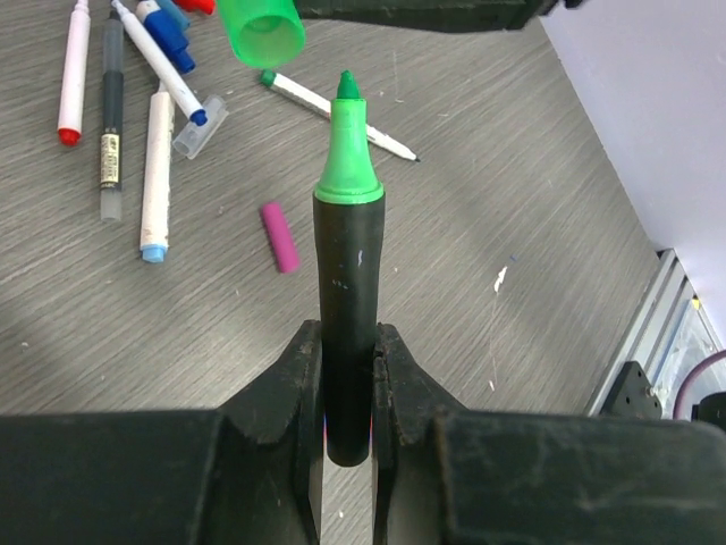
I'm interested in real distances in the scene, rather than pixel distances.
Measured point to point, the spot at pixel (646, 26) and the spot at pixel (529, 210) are 25.8 cm apart.
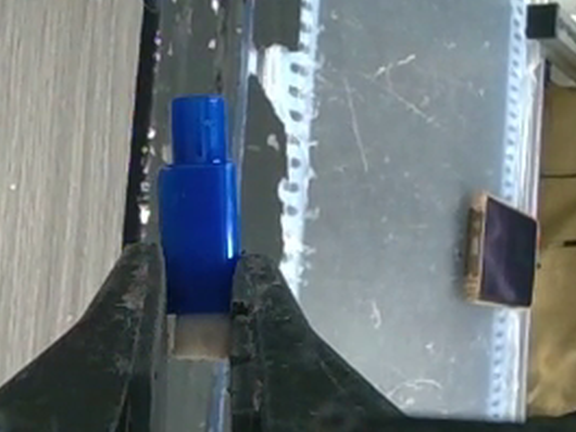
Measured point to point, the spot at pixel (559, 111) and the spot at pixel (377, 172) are 54.9 cm apart.
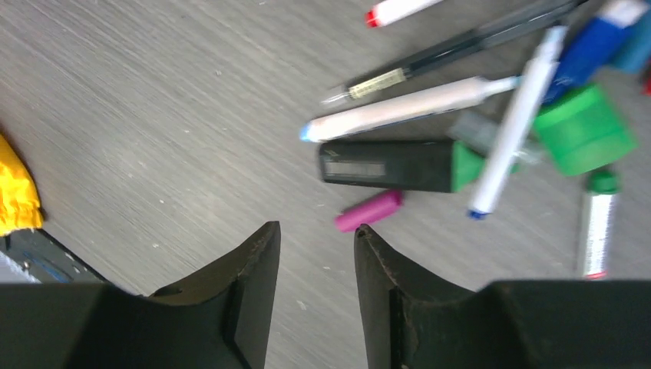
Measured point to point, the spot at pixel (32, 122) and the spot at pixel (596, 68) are 40.2 cm apart.
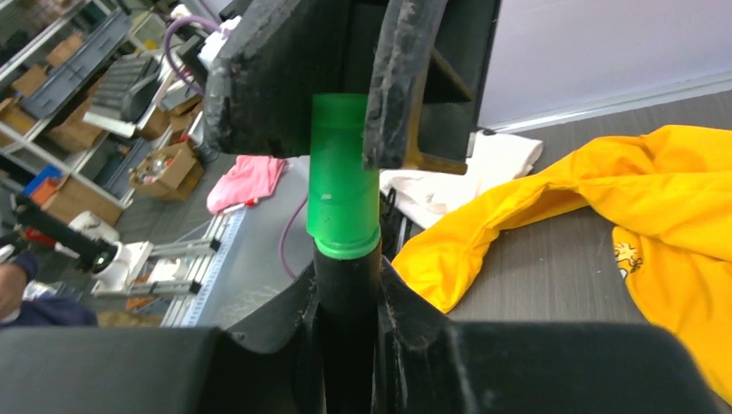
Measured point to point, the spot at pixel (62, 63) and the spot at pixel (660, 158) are 404.3 cm apart.
